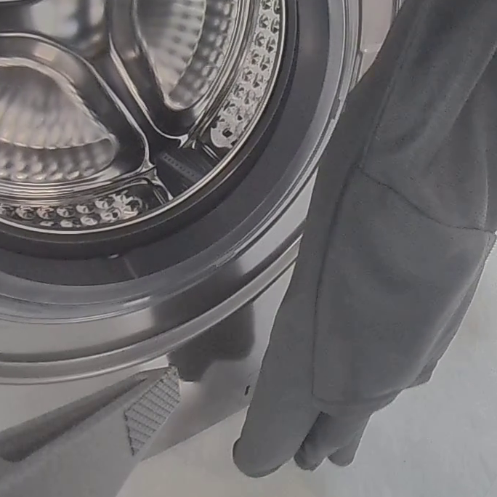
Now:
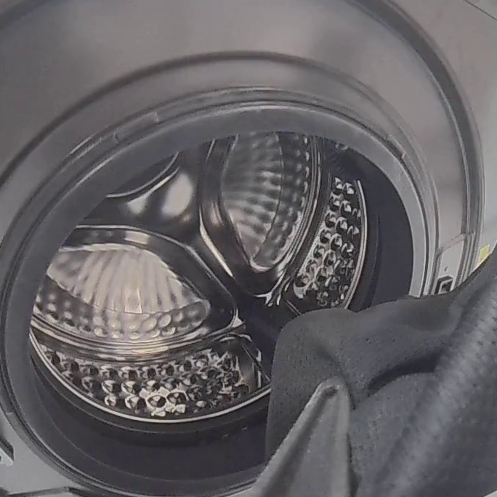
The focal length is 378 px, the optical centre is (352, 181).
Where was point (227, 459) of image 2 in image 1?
[110, 274]
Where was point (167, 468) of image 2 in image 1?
[37, 274]
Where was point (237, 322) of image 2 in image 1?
[147, 165]
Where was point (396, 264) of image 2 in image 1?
[309, 69]
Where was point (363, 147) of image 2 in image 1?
out of view
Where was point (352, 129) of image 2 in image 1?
out of view
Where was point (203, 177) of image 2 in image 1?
out of view
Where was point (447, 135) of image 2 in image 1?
out of view
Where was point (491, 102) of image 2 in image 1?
out of view
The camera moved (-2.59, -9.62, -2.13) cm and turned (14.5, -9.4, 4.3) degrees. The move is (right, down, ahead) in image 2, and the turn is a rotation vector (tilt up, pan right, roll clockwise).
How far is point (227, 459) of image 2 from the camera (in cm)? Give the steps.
Match in image 1: (110, 274)
Lens distortion: too large to triangulate
Depth by eye ≈ 27.9 cm
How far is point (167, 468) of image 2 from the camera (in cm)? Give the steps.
Match in image 1: (37, 274)
Lens distortion: too large to triangulate
Depth by eye ≈ 23.9 cm
